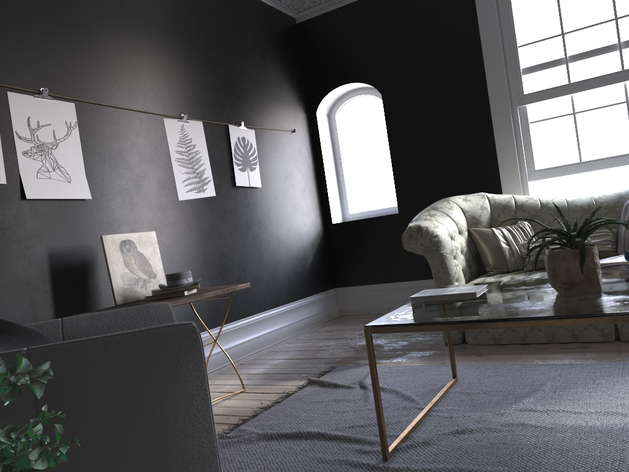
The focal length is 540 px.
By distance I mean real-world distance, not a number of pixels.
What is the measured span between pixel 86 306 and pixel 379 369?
6.46 ft

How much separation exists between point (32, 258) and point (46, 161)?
0.62 meters

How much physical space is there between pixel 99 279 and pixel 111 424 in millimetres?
2618

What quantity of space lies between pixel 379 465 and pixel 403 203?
13.3 feet

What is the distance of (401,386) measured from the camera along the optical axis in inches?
126

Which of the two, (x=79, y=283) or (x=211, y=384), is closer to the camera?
(x=79, y=283)

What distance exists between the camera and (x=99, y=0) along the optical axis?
12.8 feet

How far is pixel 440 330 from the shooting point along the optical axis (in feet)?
6.78

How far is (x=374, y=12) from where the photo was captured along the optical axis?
233 inches

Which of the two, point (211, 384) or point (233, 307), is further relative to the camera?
point (233, 307)

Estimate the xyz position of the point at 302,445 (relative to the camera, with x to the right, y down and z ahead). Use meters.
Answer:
(-0.06, 0.92, 2.52)

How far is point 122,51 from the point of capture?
403 cm

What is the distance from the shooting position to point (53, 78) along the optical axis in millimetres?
3503

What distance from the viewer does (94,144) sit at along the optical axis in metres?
3.71

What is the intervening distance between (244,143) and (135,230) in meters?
1.65

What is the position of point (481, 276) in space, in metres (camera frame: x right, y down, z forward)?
(1.35, 0.24, 4.38)

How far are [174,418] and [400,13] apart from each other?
18.0 feet

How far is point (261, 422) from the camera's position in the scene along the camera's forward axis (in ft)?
9.64

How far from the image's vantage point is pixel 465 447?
2.24 meters

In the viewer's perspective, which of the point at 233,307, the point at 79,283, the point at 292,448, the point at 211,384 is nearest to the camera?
the point at 292,448

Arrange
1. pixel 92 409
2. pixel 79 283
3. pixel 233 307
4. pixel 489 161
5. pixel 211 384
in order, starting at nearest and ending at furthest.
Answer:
pixel 92 409
pixel 79 283
pixel 211 384
pixel 233 307
pixel 489 161

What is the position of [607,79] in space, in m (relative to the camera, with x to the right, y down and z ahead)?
(2.58, -1.47, 4.79)

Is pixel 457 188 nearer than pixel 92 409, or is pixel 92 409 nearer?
pixel 92 409
